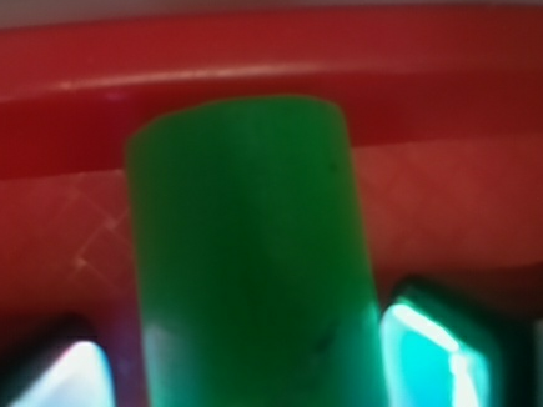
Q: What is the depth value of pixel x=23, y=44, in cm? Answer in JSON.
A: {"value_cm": 5.2}
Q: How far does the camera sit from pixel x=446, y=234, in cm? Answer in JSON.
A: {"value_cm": 7.9}
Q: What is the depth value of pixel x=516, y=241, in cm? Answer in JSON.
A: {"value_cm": 8.2}
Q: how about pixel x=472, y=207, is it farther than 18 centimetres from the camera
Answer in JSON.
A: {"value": false}
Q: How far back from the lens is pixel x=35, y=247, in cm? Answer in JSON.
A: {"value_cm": 7.0}
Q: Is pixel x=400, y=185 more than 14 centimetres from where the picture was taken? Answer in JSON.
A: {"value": false}
